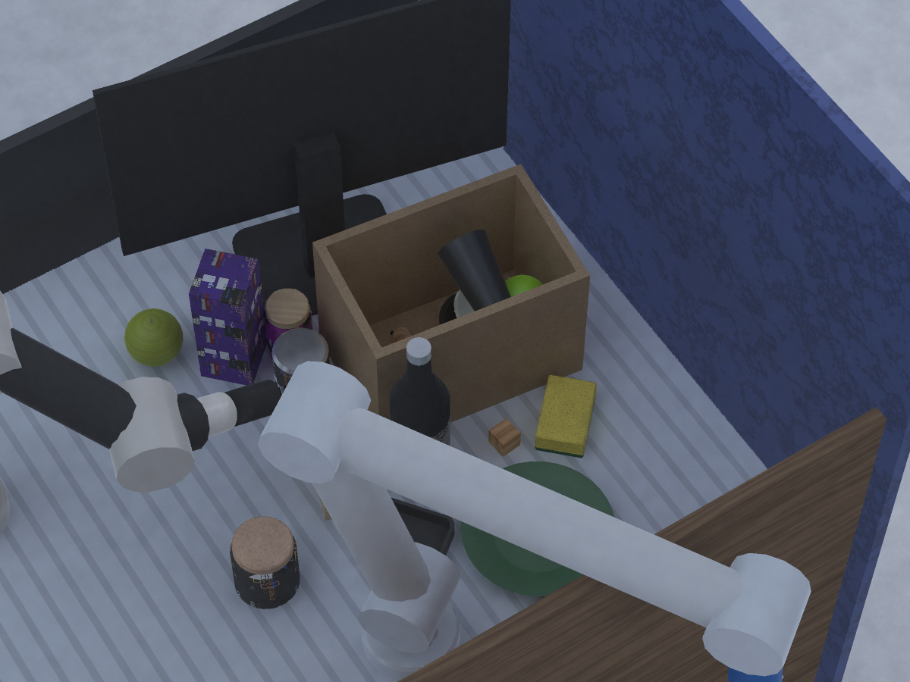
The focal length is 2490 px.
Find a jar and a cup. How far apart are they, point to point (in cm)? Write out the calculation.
Jar: at (265, 562), depth ≈ 307.6 cm
Cup: at (475, 269), depth ≈ 321.8 cm
Difference across the image ≈ 45.1 cm
Depth difference = 321.8 − 307.6 = 14.2 cm
Distance = √(difference across the image² + depth difference²) = √(45.1² + 14.2²) = 47.3 cm
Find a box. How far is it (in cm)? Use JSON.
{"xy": [228, 317], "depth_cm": 321.5}
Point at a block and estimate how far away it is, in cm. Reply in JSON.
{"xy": [504, 437], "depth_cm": 326.5}
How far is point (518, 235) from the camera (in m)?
3.363
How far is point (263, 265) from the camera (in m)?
3.444
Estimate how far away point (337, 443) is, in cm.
274.4
